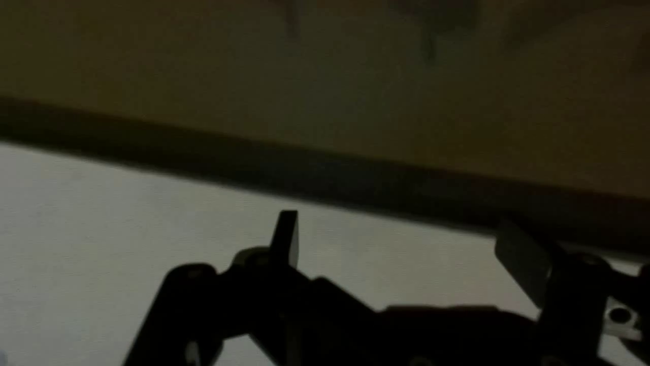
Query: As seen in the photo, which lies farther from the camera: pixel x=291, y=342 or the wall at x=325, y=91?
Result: The wall at x=325, y=91 is deeper.
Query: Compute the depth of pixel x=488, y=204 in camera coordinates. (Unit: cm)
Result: The camera is 26.6 centimetres from pixel x=488, y=204.
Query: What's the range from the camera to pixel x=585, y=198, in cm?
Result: About 25.1 centimetres.
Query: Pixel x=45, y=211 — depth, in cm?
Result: Roughly 31.7 centimetres from the viewpoint.
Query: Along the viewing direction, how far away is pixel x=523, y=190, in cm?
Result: Somewhere near 26.0 centimetres.
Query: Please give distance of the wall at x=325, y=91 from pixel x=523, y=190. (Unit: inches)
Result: Close to 6.2 inches.
